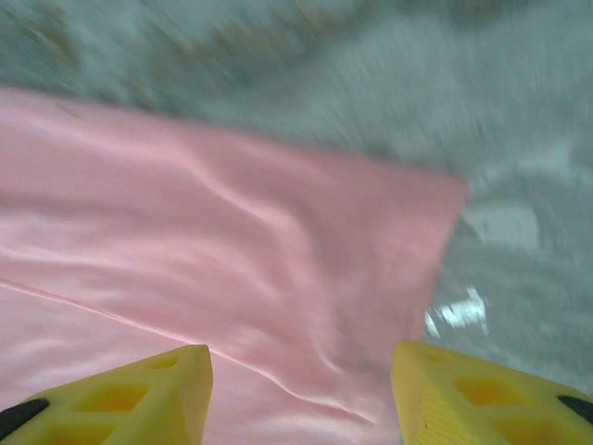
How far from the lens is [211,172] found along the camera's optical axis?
16.8 centimetres

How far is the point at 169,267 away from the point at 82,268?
4.9cm

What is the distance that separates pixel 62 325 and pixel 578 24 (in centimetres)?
27.6

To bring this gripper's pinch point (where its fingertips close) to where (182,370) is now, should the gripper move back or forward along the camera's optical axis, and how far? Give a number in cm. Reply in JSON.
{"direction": "back", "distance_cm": 1.8}

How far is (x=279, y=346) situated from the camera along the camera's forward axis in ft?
0.587

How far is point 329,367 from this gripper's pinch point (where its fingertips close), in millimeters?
92

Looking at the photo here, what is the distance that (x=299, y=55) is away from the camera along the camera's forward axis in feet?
0.507

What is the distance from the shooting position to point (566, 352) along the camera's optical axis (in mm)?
159

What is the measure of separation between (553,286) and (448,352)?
10.6 centimetres

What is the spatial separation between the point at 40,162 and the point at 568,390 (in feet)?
0.729

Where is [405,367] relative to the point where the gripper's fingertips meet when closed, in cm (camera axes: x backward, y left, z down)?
(1.0, -2.4, -0.2)

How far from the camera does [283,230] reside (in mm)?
168

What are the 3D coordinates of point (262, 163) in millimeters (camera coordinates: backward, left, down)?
(-165, 16, -27)

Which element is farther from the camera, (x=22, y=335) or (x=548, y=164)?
(x=22, y=335)

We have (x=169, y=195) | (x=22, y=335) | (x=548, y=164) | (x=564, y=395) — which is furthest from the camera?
(x=22, y=335)

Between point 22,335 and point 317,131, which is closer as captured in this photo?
point 317,131

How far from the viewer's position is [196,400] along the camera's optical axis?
83mm

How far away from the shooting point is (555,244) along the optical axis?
15.2cm

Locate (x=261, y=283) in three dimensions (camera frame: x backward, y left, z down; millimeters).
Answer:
(-175, 17, 29)

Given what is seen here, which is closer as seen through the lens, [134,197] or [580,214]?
[580,214]

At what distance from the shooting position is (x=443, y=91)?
149mm

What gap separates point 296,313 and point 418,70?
0.121 m

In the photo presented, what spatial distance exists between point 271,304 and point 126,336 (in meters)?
0.082

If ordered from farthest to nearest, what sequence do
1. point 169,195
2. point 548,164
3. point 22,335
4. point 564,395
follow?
1. point 22,335
2. point 169,195
3. point 548,164
4. point 564,395

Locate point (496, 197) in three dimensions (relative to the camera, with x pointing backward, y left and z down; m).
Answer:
(-0.152, -0.084, -0.011)

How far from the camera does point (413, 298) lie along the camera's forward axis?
0.165 m

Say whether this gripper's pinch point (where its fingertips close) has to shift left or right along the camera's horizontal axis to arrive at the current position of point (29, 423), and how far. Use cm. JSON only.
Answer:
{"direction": "left", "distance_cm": 4.5}
